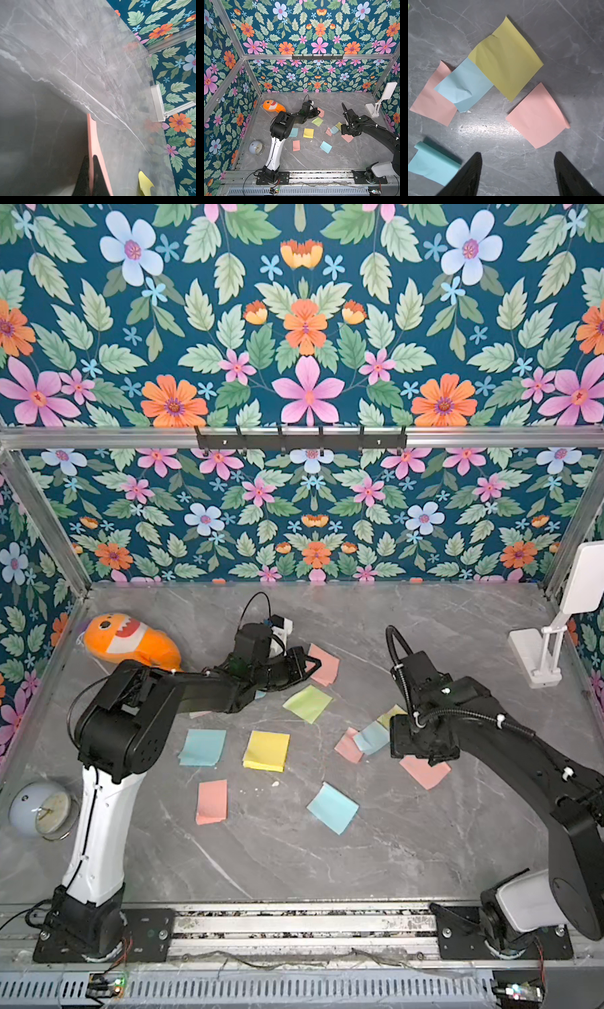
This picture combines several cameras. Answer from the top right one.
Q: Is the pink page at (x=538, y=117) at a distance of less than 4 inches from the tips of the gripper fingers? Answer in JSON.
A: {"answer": true}
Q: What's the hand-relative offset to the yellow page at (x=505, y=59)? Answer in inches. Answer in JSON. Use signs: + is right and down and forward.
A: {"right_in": -0.5, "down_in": -2.5, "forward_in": 3.6}
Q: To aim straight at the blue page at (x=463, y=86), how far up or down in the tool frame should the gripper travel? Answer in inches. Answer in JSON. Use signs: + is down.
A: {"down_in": -1.1}
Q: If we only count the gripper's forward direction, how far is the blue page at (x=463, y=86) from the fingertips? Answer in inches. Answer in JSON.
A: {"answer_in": 3.3}
